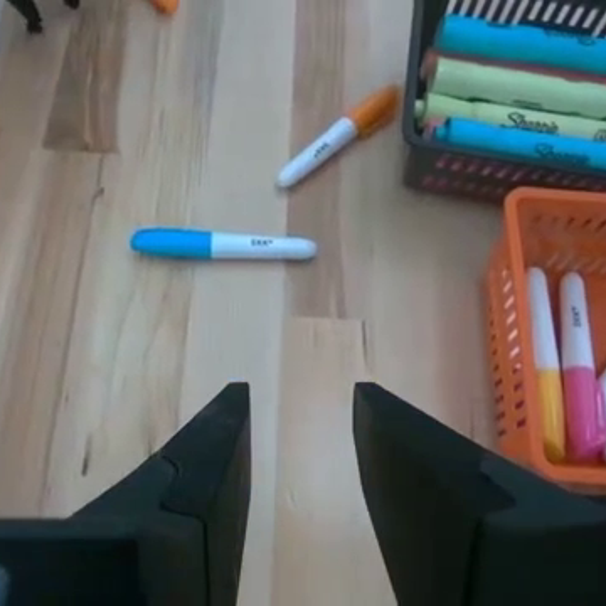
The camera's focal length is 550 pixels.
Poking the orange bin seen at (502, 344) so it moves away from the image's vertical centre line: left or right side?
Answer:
Left
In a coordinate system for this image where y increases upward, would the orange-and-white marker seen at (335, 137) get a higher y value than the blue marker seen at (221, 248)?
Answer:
Yes
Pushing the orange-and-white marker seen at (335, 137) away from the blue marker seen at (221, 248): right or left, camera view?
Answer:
Right
